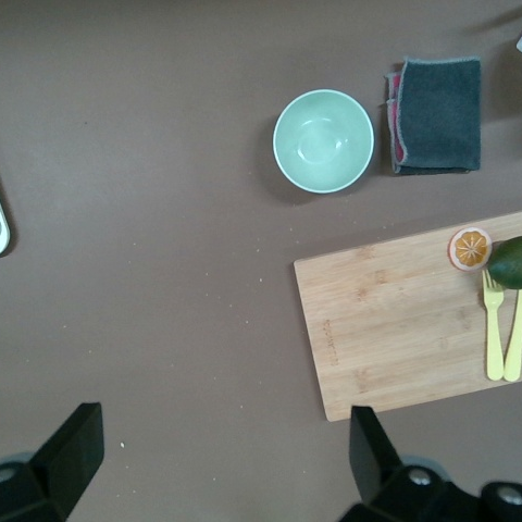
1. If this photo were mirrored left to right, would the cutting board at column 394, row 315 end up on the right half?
no
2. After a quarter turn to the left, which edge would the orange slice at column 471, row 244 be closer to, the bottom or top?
top
